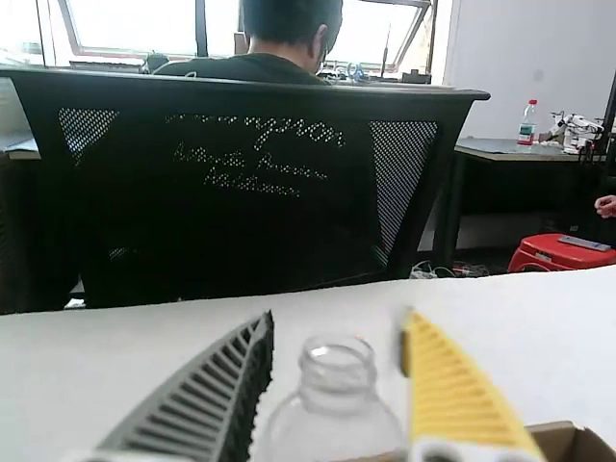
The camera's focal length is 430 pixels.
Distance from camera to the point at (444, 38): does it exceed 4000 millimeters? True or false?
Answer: False.
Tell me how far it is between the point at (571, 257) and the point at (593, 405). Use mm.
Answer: Around 1328 millimeters.
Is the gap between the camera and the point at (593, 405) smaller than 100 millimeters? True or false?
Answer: False.
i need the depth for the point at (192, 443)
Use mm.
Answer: Around 79 millimeters.
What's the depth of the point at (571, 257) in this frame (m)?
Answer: Around 1.428 meters.
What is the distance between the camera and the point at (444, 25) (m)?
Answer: Around 2.253 meters.
